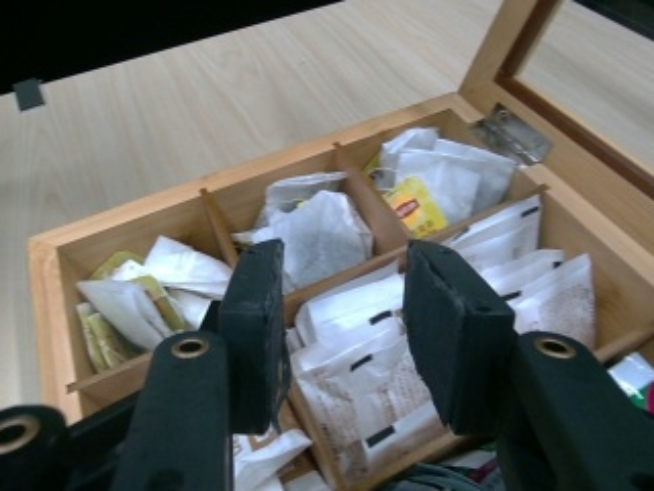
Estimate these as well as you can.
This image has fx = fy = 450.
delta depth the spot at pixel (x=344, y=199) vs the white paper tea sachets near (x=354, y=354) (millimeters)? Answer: 48
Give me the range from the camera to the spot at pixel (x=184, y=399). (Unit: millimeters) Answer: 57
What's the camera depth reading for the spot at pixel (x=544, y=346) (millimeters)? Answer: 70
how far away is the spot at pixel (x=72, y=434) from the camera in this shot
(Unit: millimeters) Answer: 59
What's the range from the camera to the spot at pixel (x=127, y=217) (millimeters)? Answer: 194
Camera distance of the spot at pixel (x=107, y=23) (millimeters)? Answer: 817
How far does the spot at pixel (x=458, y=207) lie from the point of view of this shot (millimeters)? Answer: 214
